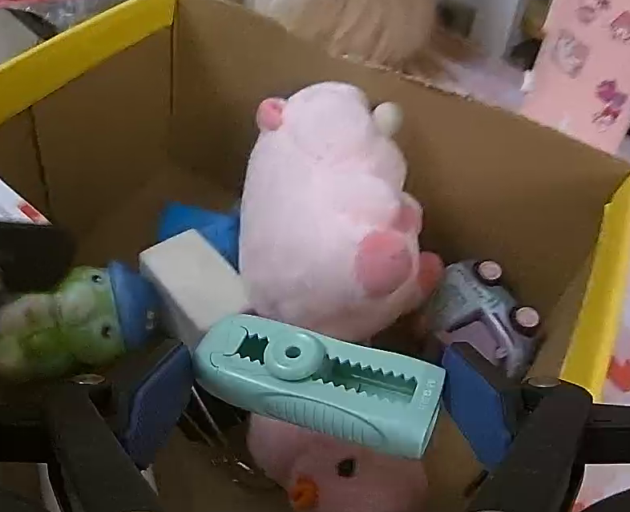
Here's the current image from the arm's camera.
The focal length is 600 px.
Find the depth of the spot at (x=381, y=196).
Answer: approx. 213 mm
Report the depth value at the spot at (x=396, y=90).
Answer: approx. 246 mm
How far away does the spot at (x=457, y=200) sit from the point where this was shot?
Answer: approx. 261 mm
